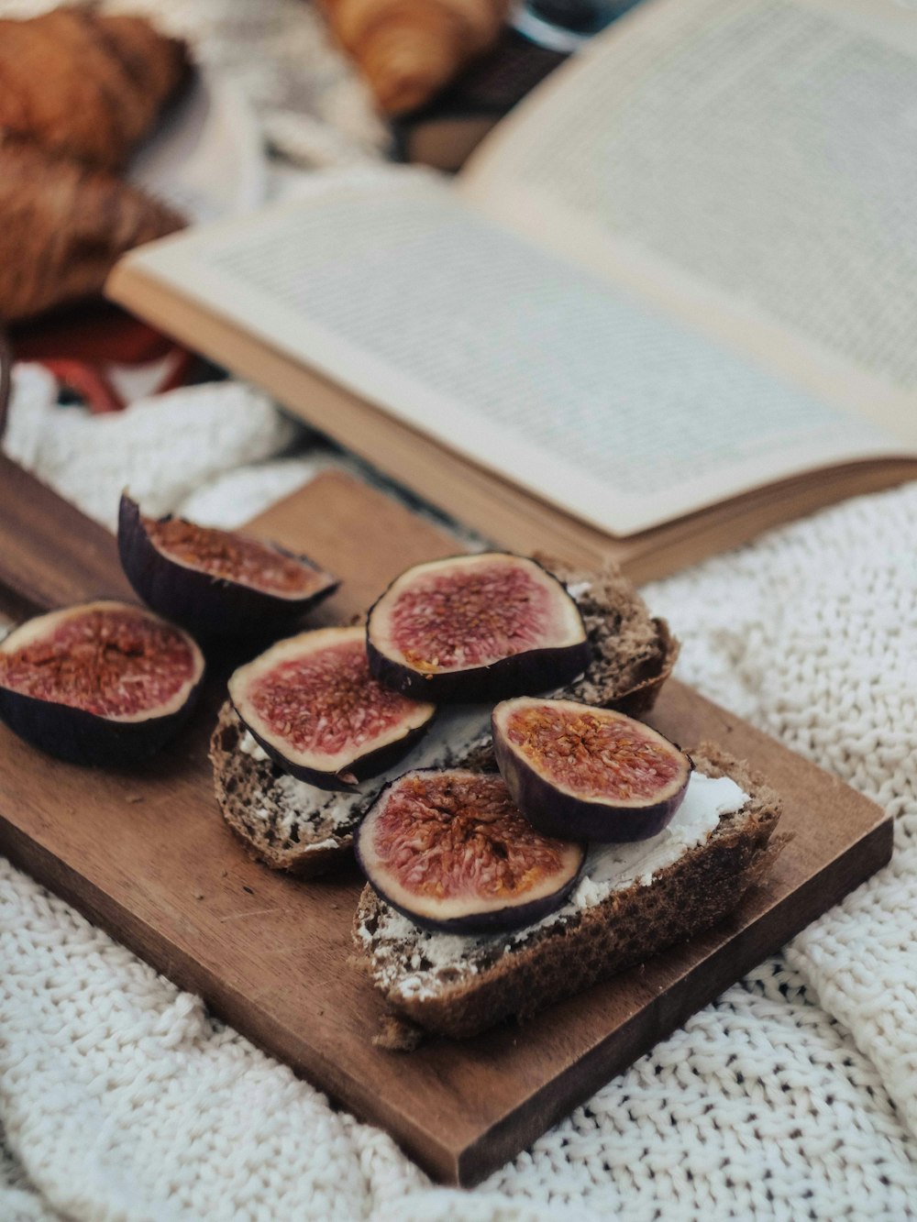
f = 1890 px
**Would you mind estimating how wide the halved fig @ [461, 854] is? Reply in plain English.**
The width of the halved fig @ [461, 854] is 4.1 cm.

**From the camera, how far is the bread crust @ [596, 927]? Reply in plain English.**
From the lens, the bread crust @ [596, 927] is about 34.9 cm away.

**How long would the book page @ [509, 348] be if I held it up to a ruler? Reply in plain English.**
Based on the photo, the length of the book page @ [509, 348] is estimated at 21.8 cm.

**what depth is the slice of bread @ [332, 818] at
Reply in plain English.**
In this image, the depth of the slice of bread @ [332, 818] is roughly 38.1 cm.

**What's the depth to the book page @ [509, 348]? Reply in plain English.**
From the lens, the book page @ [509, 348] is about 53.6 cm away.

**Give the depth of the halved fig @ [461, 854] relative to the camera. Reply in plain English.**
The photo places the halved fig @ [461, 854] at a depth of 35.3 cm.

